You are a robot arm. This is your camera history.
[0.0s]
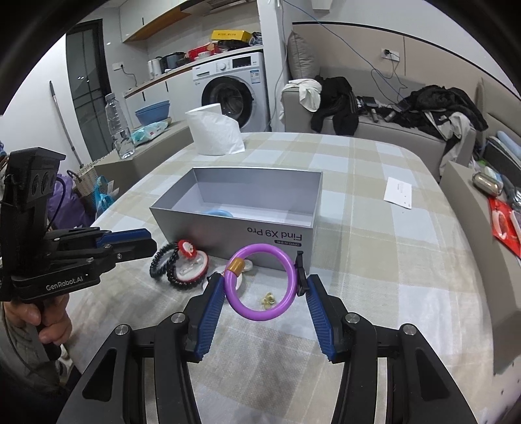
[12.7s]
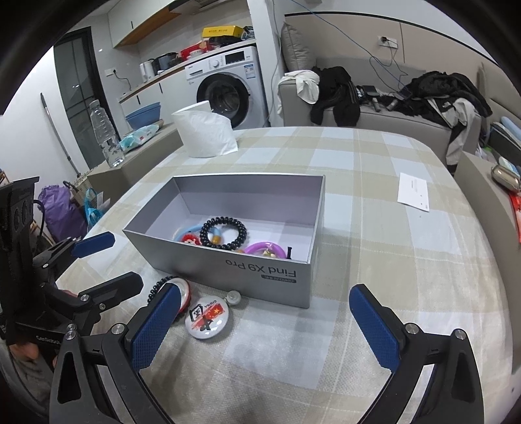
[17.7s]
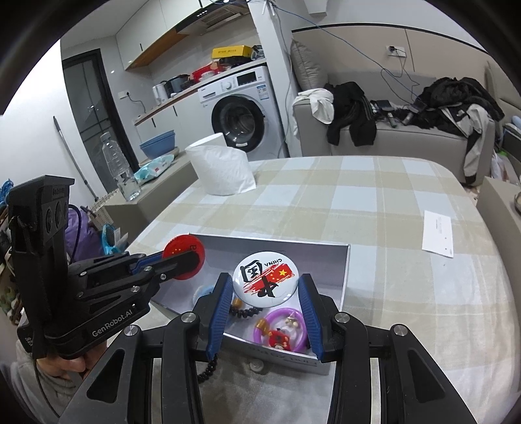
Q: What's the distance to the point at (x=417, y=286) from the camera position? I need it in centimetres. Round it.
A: approx. 16 cm
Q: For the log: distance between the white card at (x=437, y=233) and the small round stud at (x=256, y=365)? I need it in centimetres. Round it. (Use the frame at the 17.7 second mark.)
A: approx. 27 cm
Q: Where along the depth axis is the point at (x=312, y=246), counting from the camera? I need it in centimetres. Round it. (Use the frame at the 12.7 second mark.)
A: approx. 12 cm
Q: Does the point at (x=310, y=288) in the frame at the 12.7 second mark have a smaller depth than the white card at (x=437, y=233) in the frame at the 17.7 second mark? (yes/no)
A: yes
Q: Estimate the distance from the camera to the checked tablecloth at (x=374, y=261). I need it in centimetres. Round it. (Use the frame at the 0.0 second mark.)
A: approx. 19 cm
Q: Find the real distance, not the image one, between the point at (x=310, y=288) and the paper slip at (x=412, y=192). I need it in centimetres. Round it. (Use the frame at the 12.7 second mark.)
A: approx. 23 cm
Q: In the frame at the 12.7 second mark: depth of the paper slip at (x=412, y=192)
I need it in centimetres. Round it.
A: approx. 23 cm
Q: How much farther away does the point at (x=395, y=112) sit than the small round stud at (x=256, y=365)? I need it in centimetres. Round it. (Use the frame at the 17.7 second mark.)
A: approx. 70 cm
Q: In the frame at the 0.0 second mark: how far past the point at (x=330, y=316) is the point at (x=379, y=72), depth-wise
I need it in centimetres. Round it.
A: approx. 92 cm
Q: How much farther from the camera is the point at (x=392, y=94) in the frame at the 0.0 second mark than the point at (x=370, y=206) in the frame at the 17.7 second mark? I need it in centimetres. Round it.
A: 76 cm
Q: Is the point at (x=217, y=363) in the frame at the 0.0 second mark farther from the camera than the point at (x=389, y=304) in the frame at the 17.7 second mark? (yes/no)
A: no
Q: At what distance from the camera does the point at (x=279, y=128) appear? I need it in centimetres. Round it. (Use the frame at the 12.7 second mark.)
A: approx. 49 cm
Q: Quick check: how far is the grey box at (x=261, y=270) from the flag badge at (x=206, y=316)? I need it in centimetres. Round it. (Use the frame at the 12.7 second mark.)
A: approx. 7 cm
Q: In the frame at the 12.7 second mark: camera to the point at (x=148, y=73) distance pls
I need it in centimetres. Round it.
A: approx. 123 cm
